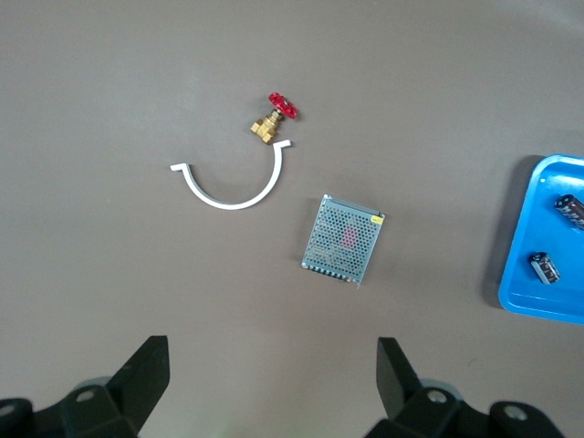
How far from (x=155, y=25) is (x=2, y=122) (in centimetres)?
31.1

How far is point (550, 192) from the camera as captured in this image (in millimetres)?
574

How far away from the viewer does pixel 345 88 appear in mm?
563

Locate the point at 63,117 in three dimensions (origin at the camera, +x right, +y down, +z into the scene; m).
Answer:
(-0.388, -0.177, 0.588)

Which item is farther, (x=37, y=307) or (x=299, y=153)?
(x=37, y=307)

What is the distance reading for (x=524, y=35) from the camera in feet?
1.77

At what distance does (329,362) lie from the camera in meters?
0.65

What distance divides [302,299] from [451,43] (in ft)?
1.58

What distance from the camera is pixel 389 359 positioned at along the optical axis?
0.13m

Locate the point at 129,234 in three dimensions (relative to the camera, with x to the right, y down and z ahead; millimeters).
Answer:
(-291, 20, 619)

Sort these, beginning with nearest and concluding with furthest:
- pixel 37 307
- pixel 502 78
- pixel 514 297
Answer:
pixel 502 78
pixel 514 297
pixel 37 307

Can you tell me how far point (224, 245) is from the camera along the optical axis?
0.61 m

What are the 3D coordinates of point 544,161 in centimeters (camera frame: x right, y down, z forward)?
(38.3, -9.5, 53.8)

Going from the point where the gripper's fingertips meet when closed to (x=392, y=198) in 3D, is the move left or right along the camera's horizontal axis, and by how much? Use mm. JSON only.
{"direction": "right", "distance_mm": 173}

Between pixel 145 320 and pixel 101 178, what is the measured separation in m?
0.27

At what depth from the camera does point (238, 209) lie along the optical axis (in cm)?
60.3

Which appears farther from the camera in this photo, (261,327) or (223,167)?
(261,327)

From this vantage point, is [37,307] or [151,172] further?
[37,307]

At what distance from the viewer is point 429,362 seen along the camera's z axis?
63.8 centimetres

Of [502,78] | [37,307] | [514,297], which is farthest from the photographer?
[37,307]

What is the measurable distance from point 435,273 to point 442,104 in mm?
280

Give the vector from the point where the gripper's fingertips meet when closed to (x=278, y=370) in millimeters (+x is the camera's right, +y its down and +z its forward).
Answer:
(-20, 212, 488)

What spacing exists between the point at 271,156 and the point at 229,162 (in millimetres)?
71

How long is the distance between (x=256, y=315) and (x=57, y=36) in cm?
56.8

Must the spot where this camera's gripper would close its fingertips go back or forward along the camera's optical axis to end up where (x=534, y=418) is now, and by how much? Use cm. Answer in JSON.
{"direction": "back", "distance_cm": 7.1}

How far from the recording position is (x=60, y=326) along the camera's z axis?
654 mm

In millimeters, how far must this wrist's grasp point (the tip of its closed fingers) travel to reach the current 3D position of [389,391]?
57
